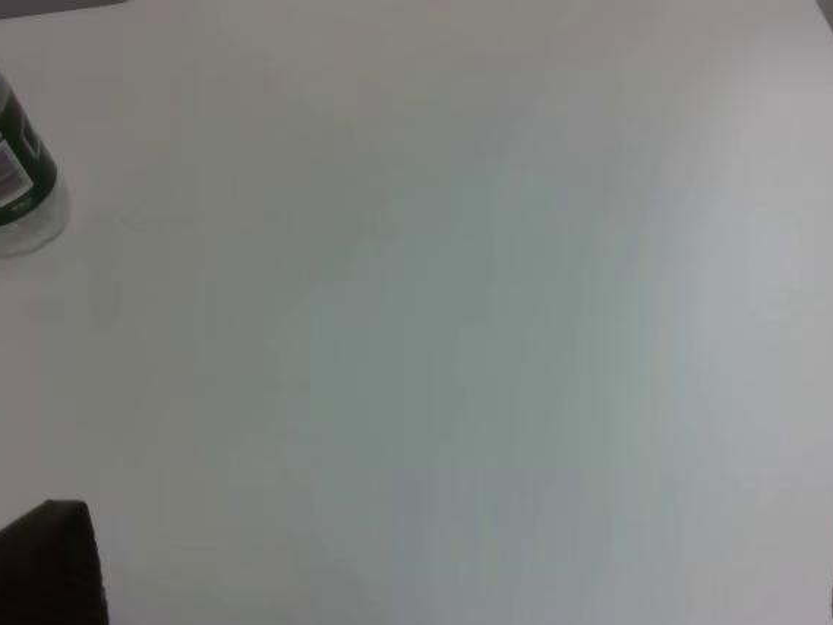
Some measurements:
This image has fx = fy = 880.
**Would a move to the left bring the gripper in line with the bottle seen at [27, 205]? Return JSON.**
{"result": true}

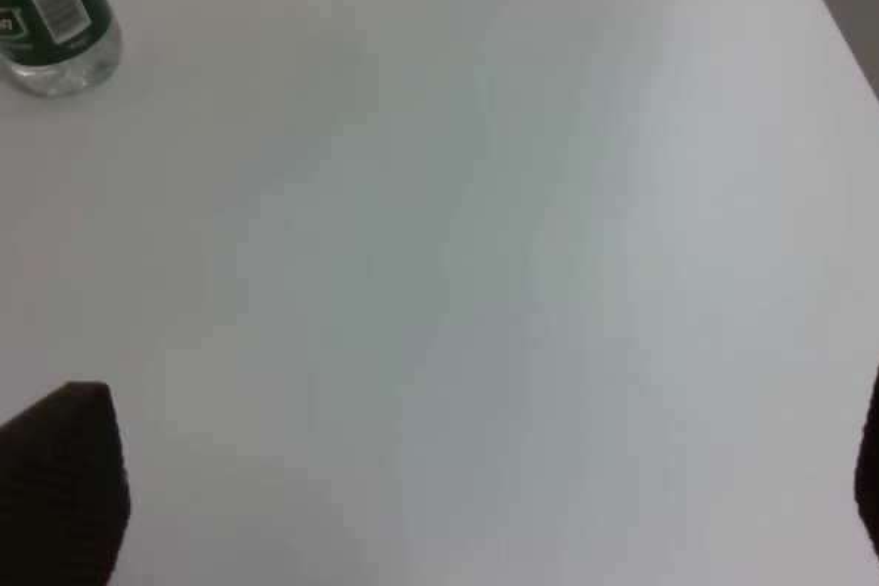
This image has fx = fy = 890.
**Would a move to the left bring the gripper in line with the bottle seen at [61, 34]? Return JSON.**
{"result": true}

